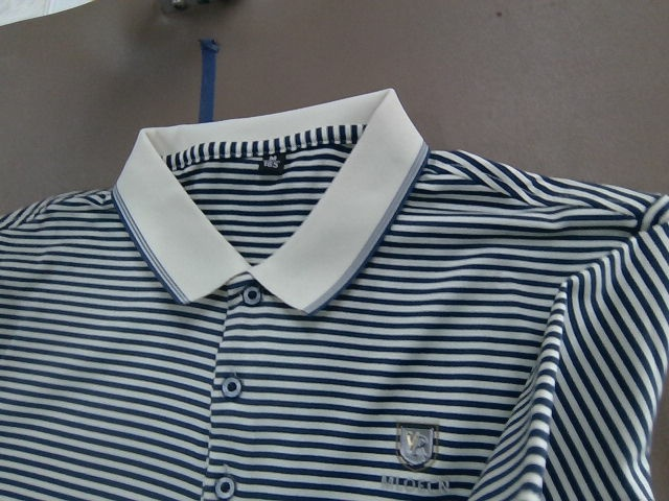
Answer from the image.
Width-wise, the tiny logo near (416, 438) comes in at 19 mm.
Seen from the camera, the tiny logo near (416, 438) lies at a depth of 229 mm.
